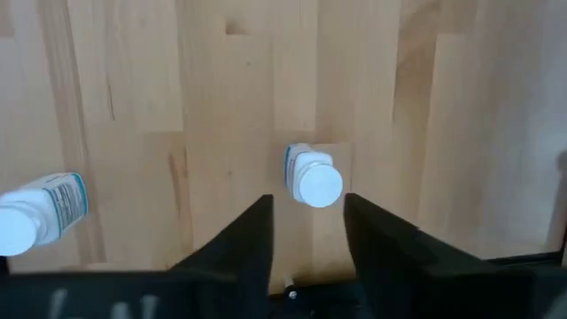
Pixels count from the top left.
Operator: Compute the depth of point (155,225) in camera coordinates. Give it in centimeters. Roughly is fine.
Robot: 32 centimeters.
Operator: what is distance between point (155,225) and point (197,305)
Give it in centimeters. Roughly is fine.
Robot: 32 centimeters.
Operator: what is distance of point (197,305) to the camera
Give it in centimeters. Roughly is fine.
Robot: 4 centimeters.
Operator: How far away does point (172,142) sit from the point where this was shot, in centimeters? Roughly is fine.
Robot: 30 centimeters.
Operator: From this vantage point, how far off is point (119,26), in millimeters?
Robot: 269 millimeters.
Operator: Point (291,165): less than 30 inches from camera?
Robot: Yes.
